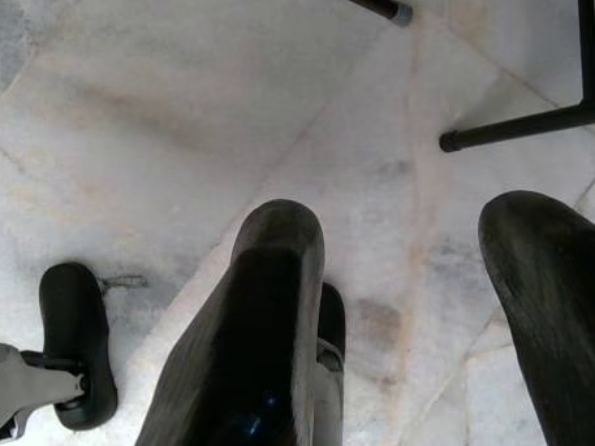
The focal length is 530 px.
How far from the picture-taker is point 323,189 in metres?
0.645

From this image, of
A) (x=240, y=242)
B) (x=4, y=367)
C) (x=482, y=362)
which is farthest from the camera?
(x=482, y=362)

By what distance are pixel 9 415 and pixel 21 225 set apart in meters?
0.282

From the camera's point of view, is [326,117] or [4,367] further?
[326,117]

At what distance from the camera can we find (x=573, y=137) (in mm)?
626

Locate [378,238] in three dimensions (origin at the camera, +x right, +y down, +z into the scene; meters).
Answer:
(0.100, 0.018, 0.642)

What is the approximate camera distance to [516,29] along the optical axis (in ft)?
2.061

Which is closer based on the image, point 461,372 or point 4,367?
point 4,367

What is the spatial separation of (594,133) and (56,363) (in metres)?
0.668

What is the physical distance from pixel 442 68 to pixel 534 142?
0.485 ft

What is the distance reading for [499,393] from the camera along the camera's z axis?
633 millimetres

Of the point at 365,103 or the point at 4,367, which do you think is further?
the point at 365,103

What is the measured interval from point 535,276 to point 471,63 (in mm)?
619

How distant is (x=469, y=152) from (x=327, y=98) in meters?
0.189

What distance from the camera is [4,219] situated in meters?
0.671

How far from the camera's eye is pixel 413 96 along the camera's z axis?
2.090 ft

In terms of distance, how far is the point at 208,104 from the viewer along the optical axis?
0.652 m

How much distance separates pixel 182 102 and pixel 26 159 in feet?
0.675

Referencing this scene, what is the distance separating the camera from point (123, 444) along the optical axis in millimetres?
661

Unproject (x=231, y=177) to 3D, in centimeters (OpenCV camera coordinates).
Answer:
(-8.0, -5.7, 65.1)

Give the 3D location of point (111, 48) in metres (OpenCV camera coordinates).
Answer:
(-0.231, -0.218, 0.659)

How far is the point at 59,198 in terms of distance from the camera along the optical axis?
26.20 inches

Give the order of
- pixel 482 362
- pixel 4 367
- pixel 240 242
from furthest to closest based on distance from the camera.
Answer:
pixel 482 362 > pixel 4 367 > pixel 240 242
